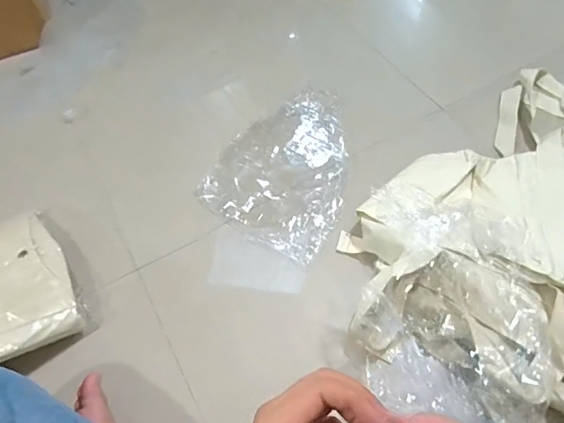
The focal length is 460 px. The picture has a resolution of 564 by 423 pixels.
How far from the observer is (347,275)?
2.214ft

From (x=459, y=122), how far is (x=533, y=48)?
60.9 cm

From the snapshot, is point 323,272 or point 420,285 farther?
point 323,272

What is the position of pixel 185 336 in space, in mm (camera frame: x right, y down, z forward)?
(-138, 178, 656)

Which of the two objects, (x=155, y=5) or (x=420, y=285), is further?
(x=155, y=5)

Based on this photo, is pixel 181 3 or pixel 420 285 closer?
pixel 420 285

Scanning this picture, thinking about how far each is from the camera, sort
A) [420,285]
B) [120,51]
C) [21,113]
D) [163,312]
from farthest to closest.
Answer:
[120,51] → [21,113] → [163,312] → [420,285]

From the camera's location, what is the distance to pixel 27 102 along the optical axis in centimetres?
98.0

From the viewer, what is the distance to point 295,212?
0.73m

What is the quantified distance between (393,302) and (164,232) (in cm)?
38.5

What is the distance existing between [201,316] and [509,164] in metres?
0.52

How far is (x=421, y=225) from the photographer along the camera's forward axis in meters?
0.62

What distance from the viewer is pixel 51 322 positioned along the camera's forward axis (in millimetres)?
614

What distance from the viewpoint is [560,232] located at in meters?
0.63

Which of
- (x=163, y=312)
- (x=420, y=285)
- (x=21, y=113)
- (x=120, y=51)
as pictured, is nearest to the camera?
(x=420, y=285)

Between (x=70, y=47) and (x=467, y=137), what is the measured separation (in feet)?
2.90

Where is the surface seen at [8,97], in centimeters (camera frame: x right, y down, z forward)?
(-59.4, -24.7, 100.1)

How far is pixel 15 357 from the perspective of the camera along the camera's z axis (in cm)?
61.6

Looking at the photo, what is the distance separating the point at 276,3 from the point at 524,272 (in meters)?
0.87

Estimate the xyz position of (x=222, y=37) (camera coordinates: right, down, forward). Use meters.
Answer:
(-0.146, -0.428, 1.132)

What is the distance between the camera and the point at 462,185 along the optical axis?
0.70 meters

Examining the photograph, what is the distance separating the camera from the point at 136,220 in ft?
2.55

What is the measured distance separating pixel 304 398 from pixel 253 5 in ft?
3.54
